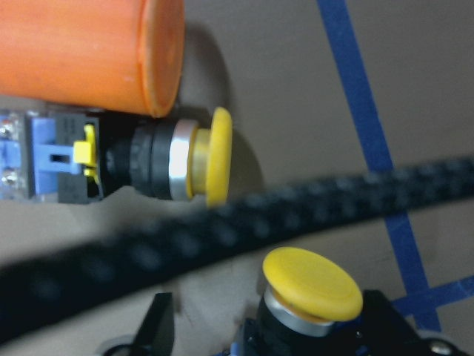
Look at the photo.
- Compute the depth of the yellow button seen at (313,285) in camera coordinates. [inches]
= 4.8
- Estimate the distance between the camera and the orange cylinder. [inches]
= 3.7
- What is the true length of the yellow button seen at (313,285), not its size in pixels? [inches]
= 1.4
